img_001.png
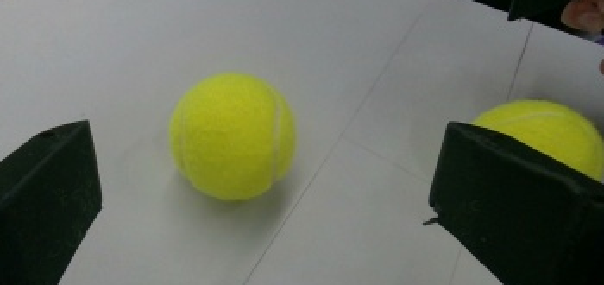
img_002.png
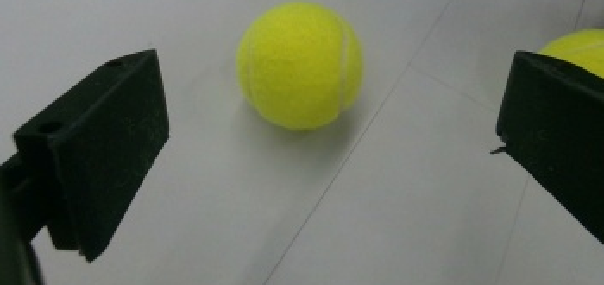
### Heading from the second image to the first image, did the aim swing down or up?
up

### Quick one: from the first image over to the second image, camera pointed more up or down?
down

